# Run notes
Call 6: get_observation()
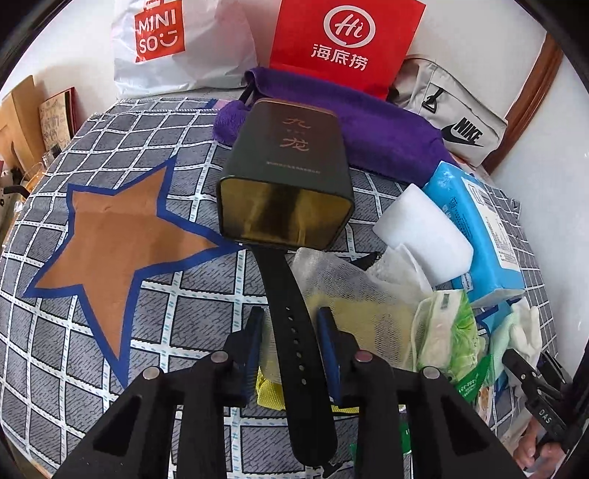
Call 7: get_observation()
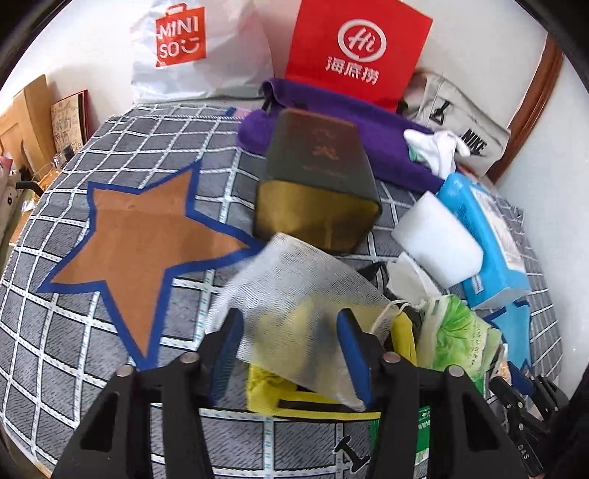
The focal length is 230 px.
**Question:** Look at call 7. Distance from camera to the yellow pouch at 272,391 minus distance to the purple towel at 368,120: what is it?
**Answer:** approximately -278 millimeters

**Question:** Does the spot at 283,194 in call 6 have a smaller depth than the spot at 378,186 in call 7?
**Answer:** yes

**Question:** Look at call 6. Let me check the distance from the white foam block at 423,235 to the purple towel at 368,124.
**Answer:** approximately 255 millimeters

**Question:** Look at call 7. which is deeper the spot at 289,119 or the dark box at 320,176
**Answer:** the spot at 289,119

